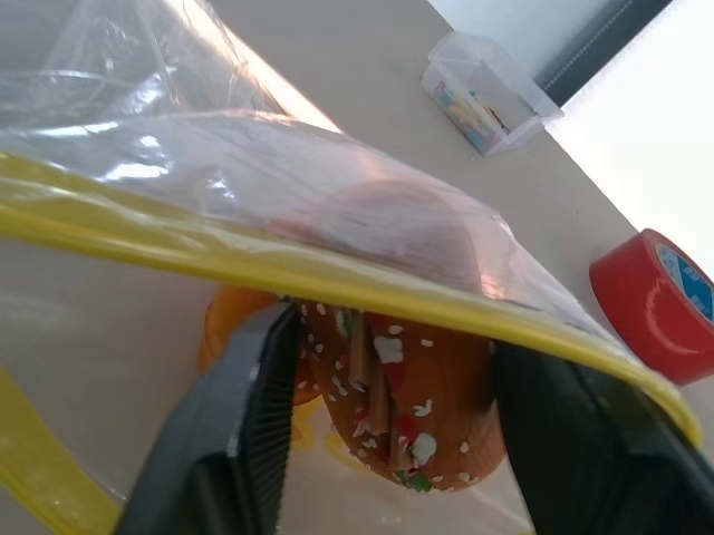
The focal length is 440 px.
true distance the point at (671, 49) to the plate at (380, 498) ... not in frame
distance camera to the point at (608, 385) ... 6.5 centimeters
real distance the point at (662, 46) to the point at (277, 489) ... 79.4 centimeters
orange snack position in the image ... (404, 390)
